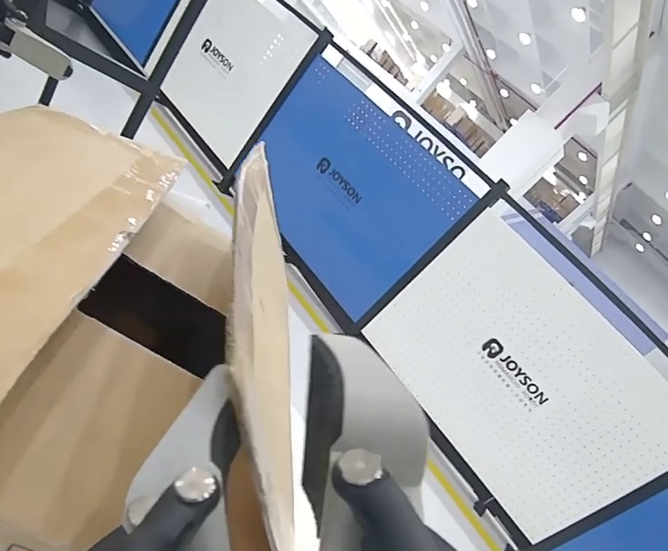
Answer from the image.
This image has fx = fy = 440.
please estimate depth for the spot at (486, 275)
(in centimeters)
236.8 centimeters, roughly.
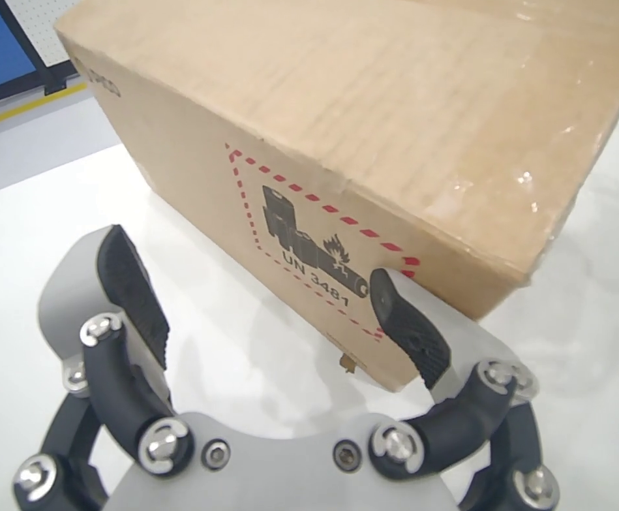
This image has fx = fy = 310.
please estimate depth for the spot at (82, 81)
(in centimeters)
170.8 centimeters, roughly.
